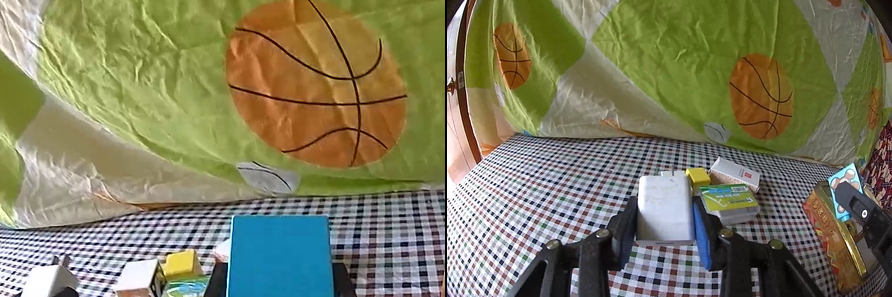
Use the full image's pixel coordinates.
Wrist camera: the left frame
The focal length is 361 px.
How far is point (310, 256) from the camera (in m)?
0.106
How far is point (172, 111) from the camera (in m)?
0.333
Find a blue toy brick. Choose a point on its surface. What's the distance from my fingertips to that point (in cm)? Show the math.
Where the fingertips would meet: pixel (279, 279), depth ≈ 12.9 cm
Blue toy brick: pixel (280, 275), depth ≈ 10.3 cm
Ahead = object depth − fingertip depth = 10.3 − 12.9 = -2.6 cm
Right of the fingertips ≈ 0.0 cm
Down from the fingertips ≈ -0.9 cm
Straight-line distance = √(ahead² + right² + down²) = √((-2.6)² + 0.0² + (-0.9)²) = 2.8 cm
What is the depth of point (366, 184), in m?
0.365
